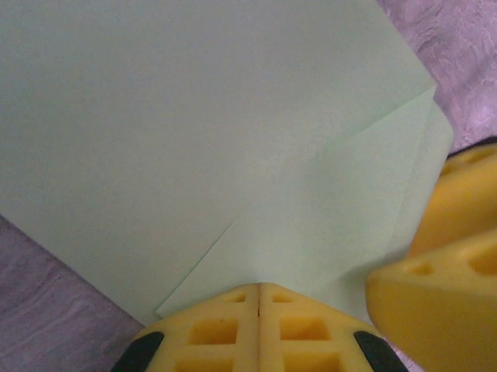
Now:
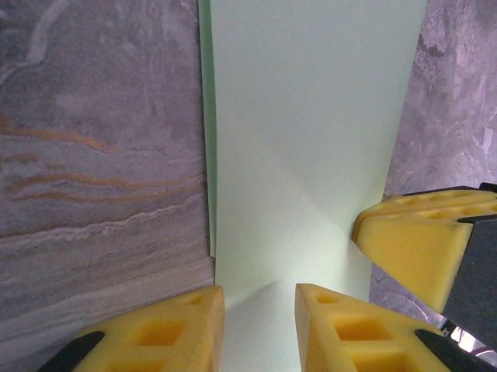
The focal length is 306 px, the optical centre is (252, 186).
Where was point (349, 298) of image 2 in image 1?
on the gripper
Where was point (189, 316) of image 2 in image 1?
on the gripper
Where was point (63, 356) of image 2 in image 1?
on the gripper
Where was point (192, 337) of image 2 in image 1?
on the gripper
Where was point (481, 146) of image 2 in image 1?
out of view
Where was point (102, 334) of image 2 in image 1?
on the gripper
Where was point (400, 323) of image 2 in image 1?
on the gripper
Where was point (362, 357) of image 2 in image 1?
on the gripper
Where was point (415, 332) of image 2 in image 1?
on the gripper
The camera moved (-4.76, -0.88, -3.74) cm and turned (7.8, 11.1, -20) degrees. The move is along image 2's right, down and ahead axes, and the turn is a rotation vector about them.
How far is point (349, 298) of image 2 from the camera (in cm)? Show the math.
Same point in image 1: it moves with the camera, so can't triangulate
Depth by eye ≈ 7.8 cm
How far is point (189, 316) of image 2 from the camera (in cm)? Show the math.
Same point in image 1: it moves with the camera, so can't triangulate
Depth by eye ≈ 7.1 cm
